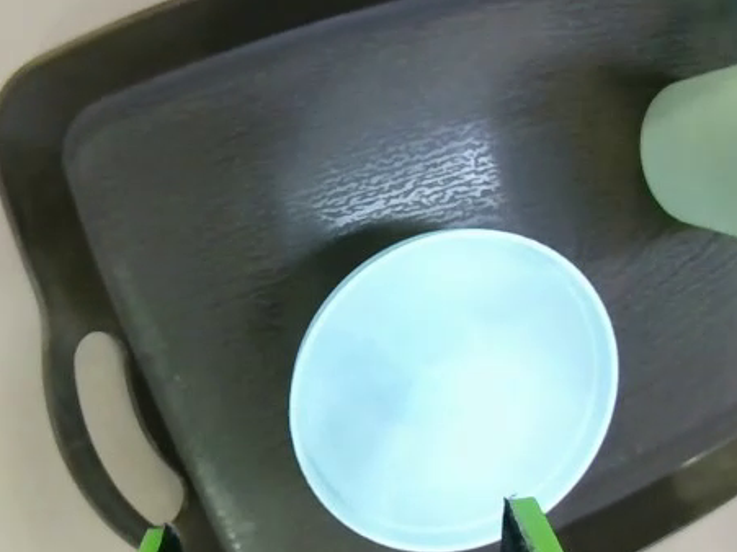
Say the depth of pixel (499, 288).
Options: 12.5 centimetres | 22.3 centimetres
22.3 centimetres
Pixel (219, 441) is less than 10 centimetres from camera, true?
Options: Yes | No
No
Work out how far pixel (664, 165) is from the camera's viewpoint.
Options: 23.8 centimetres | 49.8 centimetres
23.8 centimetres
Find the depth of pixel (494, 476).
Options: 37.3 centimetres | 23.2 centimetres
23.2 centimetres
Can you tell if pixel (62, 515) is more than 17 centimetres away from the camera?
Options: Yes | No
Yes
